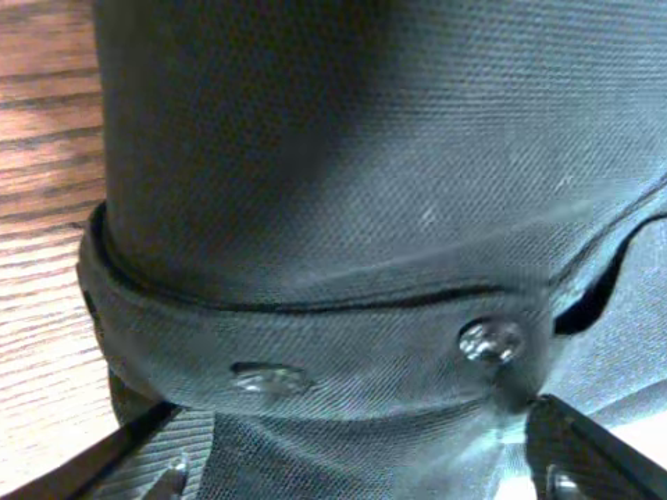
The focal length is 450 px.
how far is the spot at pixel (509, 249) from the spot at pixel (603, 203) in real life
around 0.024 m

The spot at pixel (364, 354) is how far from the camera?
around 0.082 m

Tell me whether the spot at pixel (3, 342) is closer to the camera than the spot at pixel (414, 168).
no

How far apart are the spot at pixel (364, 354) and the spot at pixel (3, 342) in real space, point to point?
around 0.098 m

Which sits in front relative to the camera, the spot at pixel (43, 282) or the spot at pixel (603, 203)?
the spot at pixel (603, 203)

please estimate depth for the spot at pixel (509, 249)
around 0.083 m

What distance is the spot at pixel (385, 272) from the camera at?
around 0.076 m

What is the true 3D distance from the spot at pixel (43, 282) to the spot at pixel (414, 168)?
around 0.099 m

